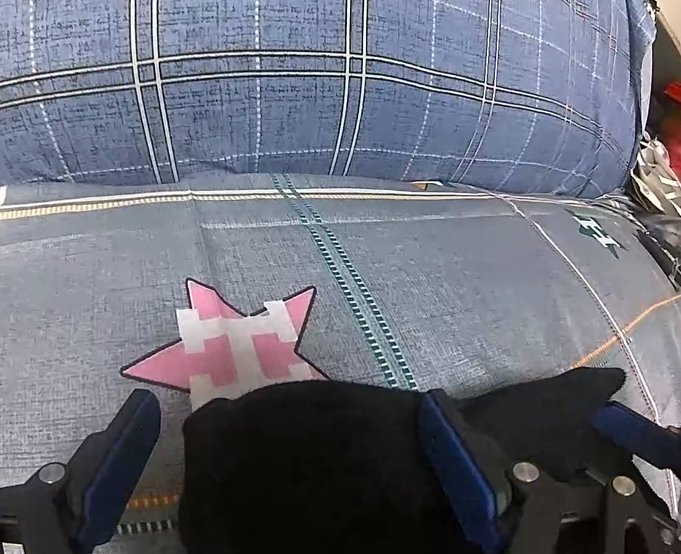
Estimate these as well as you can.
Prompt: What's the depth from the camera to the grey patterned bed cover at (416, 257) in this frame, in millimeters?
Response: 256

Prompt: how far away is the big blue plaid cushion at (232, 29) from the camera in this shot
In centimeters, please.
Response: 21.3

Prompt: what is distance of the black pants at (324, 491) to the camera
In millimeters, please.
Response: 103

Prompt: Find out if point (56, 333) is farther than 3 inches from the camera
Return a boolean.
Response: true

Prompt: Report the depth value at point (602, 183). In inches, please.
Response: 21.4

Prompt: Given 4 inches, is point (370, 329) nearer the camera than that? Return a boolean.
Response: false

